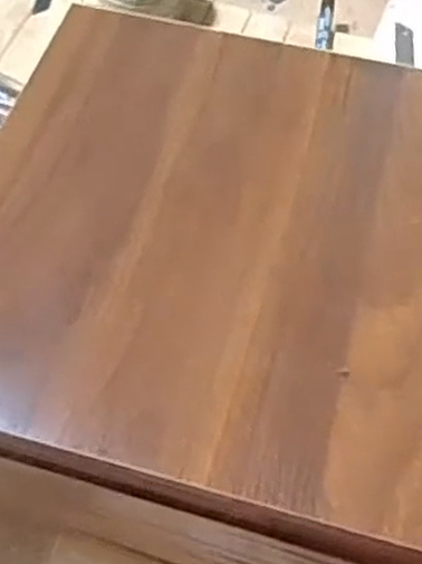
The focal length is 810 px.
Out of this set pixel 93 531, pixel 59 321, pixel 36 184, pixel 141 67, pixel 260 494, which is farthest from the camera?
pixel 93 531

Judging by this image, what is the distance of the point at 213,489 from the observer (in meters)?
0.39

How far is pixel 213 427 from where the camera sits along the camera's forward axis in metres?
0.40

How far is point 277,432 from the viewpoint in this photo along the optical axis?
40.0 cm

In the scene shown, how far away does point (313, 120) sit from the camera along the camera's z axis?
514 millimetres

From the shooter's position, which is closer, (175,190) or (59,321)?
(59,321)

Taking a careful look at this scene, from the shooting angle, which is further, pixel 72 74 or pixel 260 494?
pixel 72 74

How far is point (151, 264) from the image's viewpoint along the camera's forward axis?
45.0 cm

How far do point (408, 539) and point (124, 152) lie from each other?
0.27 meters

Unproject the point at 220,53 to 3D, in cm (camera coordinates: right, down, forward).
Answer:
(0.6, -15.8, 55.4)

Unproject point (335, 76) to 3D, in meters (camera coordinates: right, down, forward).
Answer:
(0.083, -0.137, 0.538)

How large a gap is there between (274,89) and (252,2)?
43.5cm

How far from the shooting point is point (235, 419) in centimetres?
40.3

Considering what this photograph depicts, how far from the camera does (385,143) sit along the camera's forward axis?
50.7 centimetres

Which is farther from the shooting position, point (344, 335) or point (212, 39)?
point (212, 39)

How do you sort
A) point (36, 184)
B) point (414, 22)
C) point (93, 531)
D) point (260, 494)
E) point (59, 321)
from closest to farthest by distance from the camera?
point (260, 494) < point (59, 321) < point (36, 184) < point (93, 531) < point (414, 22)

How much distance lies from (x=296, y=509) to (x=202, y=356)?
0.09m

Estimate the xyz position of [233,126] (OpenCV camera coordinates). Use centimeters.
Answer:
(1.4, -9.8, 50.9)

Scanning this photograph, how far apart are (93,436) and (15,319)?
0.263ft

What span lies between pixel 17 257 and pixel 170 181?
0.333 feet

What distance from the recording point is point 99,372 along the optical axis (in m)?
0.42

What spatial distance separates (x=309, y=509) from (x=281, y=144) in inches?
8.93

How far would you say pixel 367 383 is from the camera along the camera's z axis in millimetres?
417
